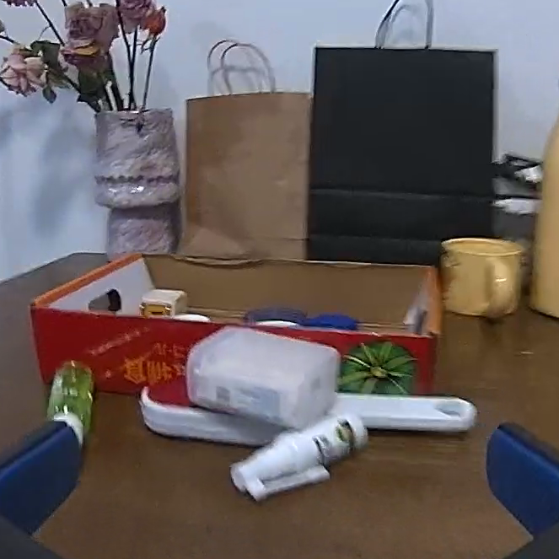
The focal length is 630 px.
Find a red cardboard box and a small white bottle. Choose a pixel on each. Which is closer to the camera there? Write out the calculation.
Red cardboard box: pixel (115, 341), depth: about 48.5 cm
Small white bottle: pixel (301, 451), depth: about 37.6 cm
Compare the depths: 37.6 < 48.5
Closer to the camera: small white bottle
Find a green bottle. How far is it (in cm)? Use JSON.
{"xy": [69, 389], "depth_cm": 43.6}
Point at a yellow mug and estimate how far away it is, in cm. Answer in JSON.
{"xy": [482, 275], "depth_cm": 69.7}
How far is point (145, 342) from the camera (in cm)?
47.9
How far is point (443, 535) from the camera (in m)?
0.321
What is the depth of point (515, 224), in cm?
80.4
